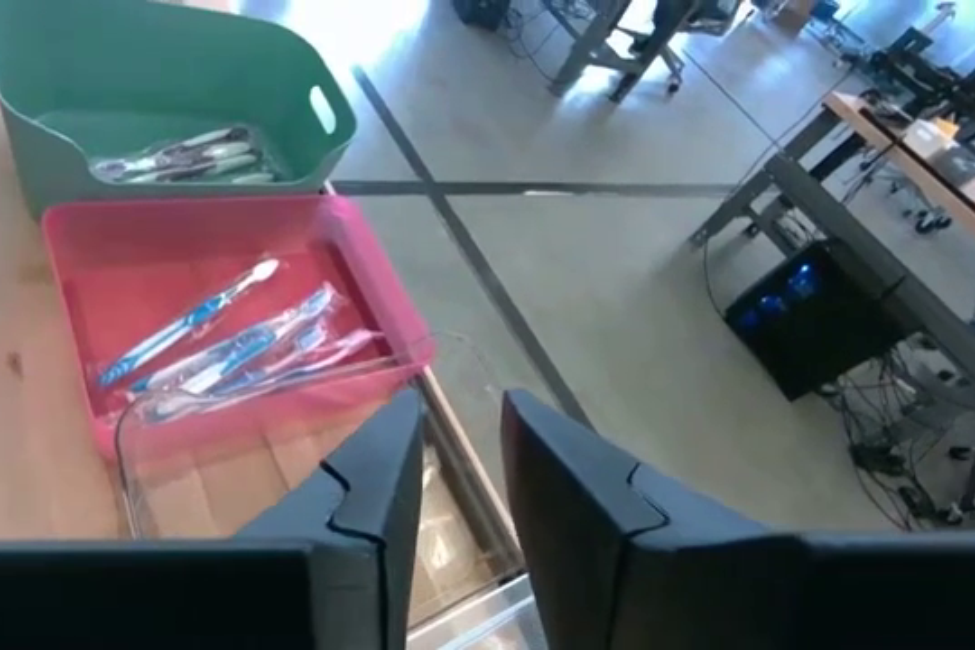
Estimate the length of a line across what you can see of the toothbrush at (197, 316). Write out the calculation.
Real span: about 17.8 cm
Edges: (100, 381), (278, 262)
Apparent span = sqrt((278 - 100)^2 + (381 - 262)^2) = 214 px
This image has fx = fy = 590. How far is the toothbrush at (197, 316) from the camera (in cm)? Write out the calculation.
Depth = focal length * real span / apparent span = 590 * 17.8 / 214 = 49.1 cm
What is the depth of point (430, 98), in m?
2.682
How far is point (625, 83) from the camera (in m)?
3.602
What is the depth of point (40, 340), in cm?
41.6
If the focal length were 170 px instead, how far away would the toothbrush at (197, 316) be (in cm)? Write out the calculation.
Depth = focal length * real span / apparent span = 170 * 17.8 / 214 = 14.1 cm
